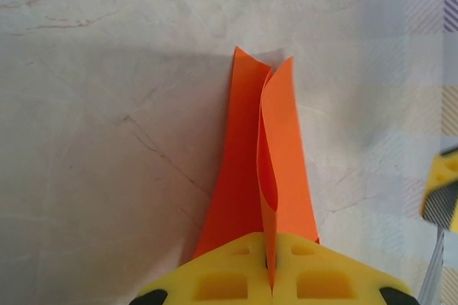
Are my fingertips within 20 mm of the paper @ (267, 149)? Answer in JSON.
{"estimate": false}

